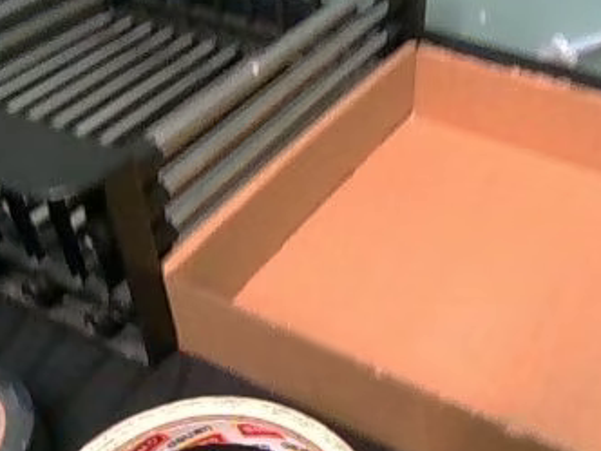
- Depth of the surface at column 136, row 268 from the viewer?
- Approx. 23.3 cm.
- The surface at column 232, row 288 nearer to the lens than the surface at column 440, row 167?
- Yep.
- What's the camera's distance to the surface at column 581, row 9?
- Approx. 42.6 cm.
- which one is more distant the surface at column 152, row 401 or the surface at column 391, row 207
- The surface at column 391, row 207.
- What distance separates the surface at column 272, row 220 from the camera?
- Approx. 29.7 cm.
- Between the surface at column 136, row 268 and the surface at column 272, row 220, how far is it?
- Approx. 7.7 cm.
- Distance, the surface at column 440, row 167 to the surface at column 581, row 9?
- Approx. 15.6 cm.
